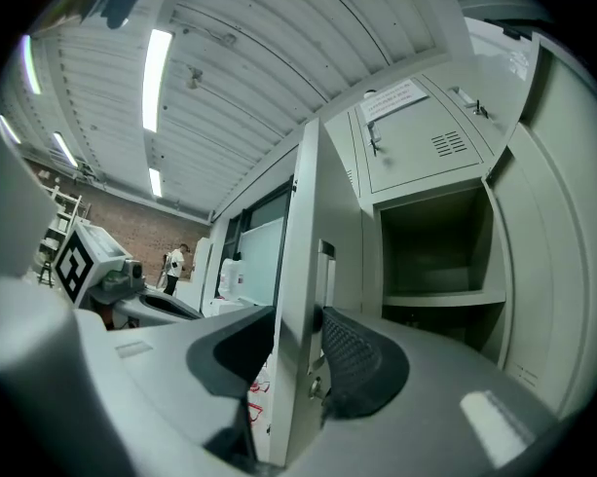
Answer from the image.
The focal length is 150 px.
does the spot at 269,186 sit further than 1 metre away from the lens yes
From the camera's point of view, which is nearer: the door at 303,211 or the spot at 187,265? door at 303,211
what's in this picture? A fisheye gripper view of two dark-padded fingers around the edge of an open grey metal locker door, with a person and shelving in the background of a room with a ribbed white ceiling.
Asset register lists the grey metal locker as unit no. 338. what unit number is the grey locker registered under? The grey locker is registered as unit no. 338.
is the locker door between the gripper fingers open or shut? Open
